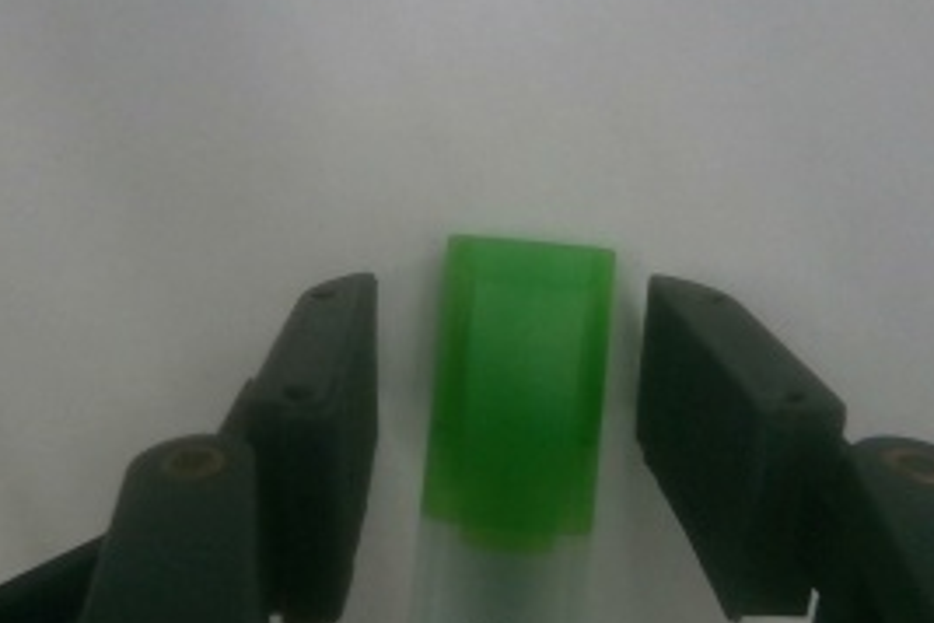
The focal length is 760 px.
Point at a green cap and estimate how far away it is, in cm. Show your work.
Pixel: (529, 288)
Opposite edges: (504, 548), (532, 241)
Size in the image = √((532 - 504)² + (548 - 241)²) = 308 px
Real size ≈ 4.3 cm
Depth = focal length × real size / size in the image = 760 × 4.3 / 308 = 10.6 cm
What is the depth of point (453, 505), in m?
0.104
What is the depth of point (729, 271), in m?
0.116
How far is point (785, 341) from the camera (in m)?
0.115
